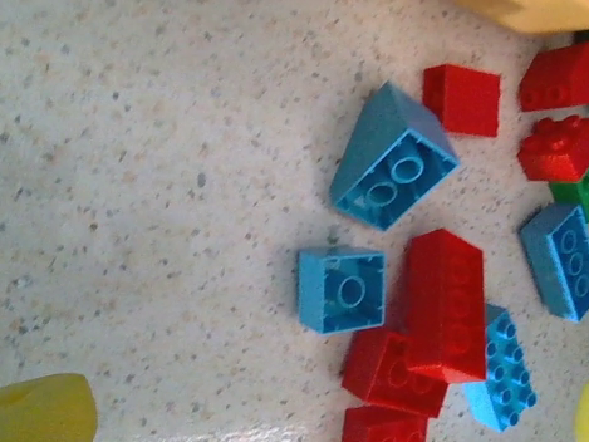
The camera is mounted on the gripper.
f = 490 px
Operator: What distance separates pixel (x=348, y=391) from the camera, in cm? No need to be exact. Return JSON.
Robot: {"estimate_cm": 22}
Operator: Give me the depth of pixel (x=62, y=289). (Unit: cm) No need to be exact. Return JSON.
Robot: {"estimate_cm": 17}
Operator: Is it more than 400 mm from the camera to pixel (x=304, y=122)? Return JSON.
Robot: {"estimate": false}
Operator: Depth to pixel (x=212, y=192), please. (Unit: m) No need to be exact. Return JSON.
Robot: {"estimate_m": 0.19}
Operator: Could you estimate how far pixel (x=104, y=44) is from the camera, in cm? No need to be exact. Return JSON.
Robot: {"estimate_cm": 17}
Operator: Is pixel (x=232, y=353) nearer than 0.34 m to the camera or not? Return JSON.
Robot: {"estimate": true}
